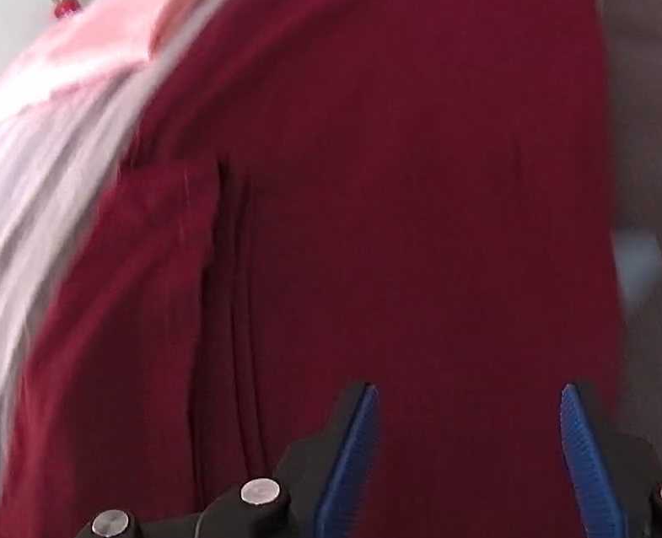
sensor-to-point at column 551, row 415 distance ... 13.5 cm
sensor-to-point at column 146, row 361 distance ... 19.5 cm
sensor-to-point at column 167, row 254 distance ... 22.3 cm
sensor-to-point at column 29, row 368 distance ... 22.0 cm
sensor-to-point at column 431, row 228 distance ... 18.8 cm
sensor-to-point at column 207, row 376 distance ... 18.7 cm
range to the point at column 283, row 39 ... 30.1 cm
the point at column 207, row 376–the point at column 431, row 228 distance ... 9.9 cm
